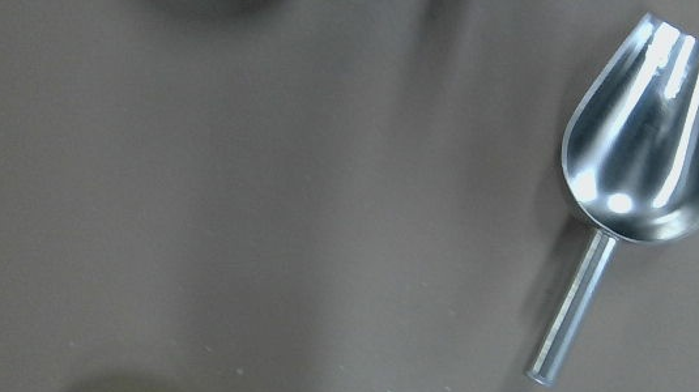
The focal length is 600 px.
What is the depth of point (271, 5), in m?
0.376
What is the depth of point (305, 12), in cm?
37.7
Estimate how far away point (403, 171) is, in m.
0.384
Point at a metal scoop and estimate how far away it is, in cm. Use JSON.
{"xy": [650, 128], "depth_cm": 36.1}
